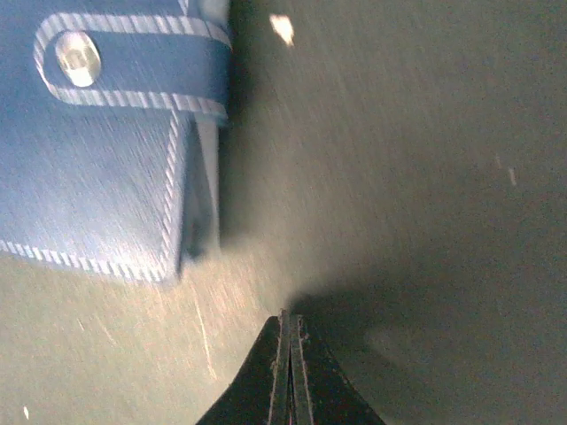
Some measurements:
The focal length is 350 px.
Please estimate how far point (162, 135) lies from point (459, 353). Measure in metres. 0.09 m
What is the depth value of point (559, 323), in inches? 3 in
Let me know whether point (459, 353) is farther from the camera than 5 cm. Yes
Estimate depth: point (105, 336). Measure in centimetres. 12 cm
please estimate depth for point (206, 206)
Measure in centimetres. 10 cm
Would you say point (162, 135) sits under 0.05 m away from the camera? No
